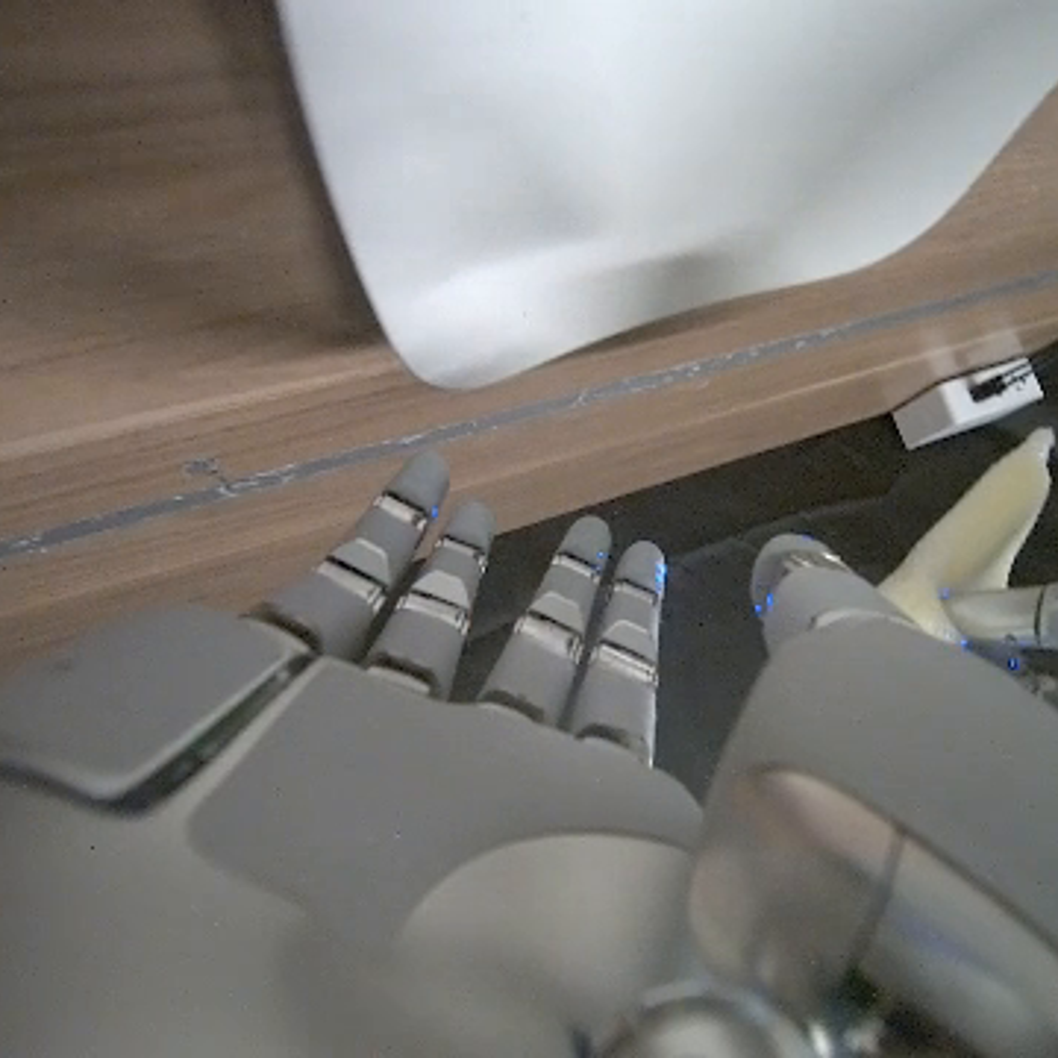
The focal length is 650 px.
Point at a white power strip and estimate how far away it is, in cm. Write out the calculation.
Position in the image: (944, 412)
Edge pixels: (897, 426), (1036, 378)
Size in the image = √((1036 − 897)² + (426 − 378)²) = 147 px
True size ≈ 15.7 cm
Depth = focal length × true size ÷ size in the image = 650 × 15.7 ÷ 147 = 69.4 cm
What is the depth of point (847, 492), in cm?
71.8
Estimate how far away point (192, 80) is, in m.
0.125
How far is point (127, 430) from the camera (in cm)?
22.8
